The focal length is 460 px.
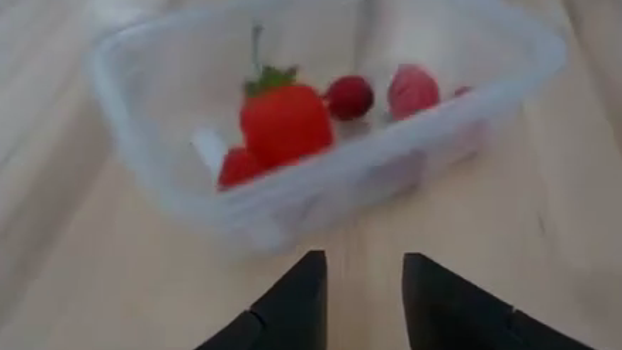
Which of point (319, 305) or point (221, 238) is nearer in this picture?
point (319, 305)

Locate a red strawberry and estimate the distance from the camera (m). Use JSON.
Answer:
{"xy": [285, 121], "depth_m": 0.189}

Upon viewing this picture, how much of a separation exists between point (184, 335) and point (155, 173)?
0.192 ft

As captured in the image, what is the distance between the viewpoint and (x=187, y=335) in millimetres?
157

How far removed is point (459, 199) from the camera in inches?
7.77

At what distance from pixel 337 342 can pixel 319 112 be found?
3.71 inches

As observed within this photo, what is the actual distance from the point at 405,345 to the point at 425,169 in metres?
0.08

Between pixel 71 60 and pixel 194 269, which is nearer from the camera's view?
pixel 194 269

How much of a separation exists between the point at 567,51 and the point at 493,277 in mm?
181

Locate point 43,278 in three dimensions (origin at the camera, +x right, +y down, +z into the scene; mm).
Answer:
(-103, 40, 175)

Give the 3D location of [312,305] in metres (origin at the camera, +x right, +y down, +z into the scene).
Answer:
(0.000, 0.022, 0.078)

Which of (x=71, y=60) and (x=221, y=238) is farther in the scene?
(x=71, y=60)

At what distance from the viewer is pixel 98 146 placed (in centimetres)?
22.8

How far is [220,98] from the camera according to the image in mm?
253

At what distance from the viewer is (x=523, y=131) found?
0.750ft

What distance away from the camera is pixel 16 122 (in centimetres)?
24.4

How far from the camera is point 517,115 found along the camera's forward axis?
9.33 inches

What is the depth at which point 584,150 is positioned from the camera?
217 millimetres
